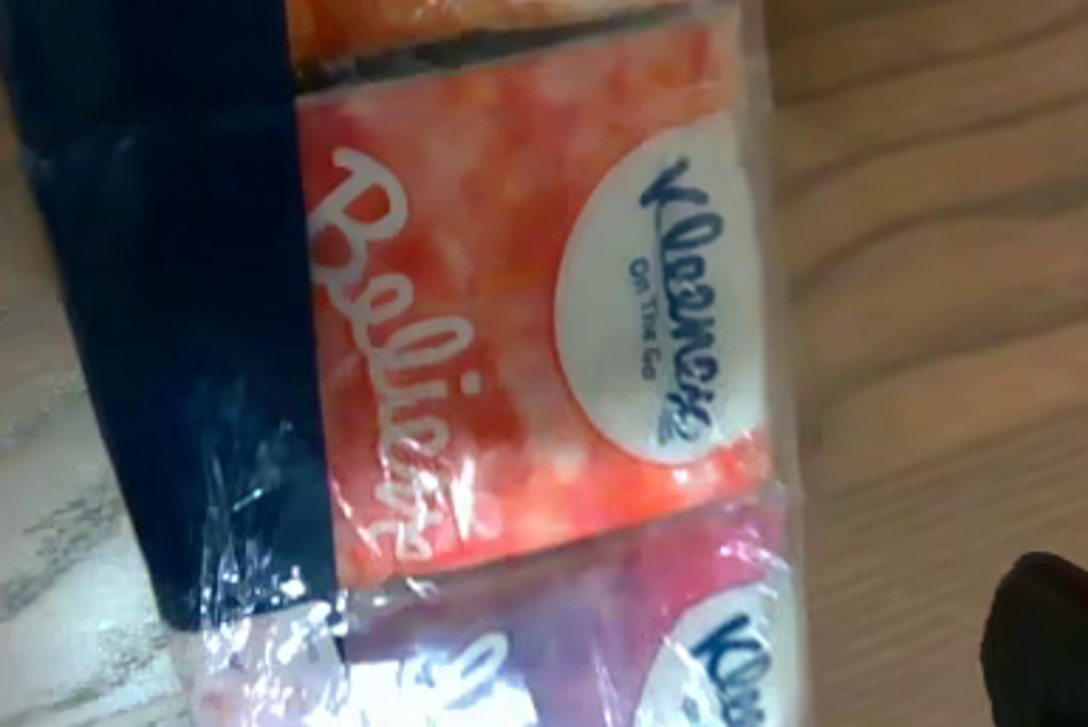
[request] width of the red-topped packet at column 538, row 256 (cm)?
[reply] My estimate is 4.5 cm.
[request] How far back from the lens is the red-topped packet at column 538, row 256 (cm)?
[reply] Around 8.7 cm.
